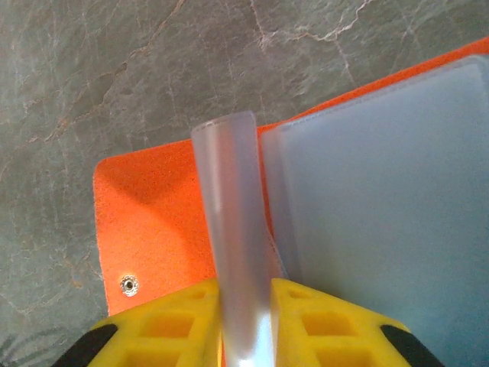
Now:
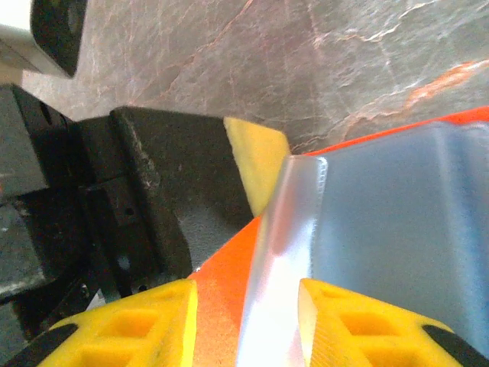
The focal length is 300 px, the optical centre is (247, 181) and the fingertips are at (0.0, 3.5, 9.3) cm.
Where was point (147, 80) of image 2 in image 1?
[77, 92]
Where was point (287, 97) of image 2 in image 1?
[235, 110]
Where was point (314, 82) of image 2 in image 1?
[264, 91]
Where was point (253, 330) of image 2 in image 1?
out of view
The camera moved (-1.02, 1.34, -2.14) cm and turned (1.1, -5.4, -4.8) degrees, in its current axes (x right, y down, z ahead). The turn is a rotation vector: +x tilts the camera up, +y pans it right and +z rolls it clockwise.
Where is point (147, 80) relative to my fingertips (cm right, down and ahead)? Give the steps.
In image 1: (77, 92)
Lens distortion: small
With the camera's turn undone = (77, 92) rotated by (-1.1, 5.4, 4.8) degrees = (121, 90)
Disparity in x = 121 - 147 = -26 px
Pixels from centre = 121 - 247 = -126 px
Depth = (focal length * move right - pixels from centre * move ahead) / disparity = (300 * (-1.02) - (-126) * (-2.14)) / (-26) = (-306 - 269.64) / (-26) = -575.64 / (-26) = 22.1 cm
Right of the camera = (x - centre x) * depth / focal length = (147 - 247) * 22.1 / 300 = -7.4 cm
Down from the camera = (y - centre y) * depth / focal length = (80 - 181) * 22.1 / 300 = -7.4 cm
From the fingertips = (right, down, depth) - fingertips = (-7.4, -7.4, 22.1) - (0.0, 3.5, 9.3) = (-7.4, -10.9, 12.8) cm
Between the fingers? no
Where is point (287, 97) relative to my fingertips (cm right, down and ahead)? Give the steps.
In image 1: (235, 110)
Lens distortion: small
With the camera's turn undone = (235, 110) rotated by (-1.1, 5.4, 4.8) degrees = (269, 116)
Disparity in y = 116 - 97 = 19 px
Pixels from centre = 116 - 181 = -65 px
Depth = (focal length * move down - pixels from centre * move ahead) / disparity = (300 * 1.34 - (-65) * (-2.14)) / 19 = (402 - 139.1) / 19 = 262.9 / 19 = 13.8 cm
Right of the camera = (x - centre x) * depth / focal length = (287 - 247) * 13.8 / 300 = 1.8 cm
Down from the camera = (y - centre y) * depth / focal length = (97 - 181) * 13.8 / 300 = -3.9 cm
From the fingertips = (right, down, depth) - fingertips = (1.8, -3.9, 13.8) - (0.0, 3.5, 9.3) = (1.8, -7.4, 4.5) cm
Between the fingers? no
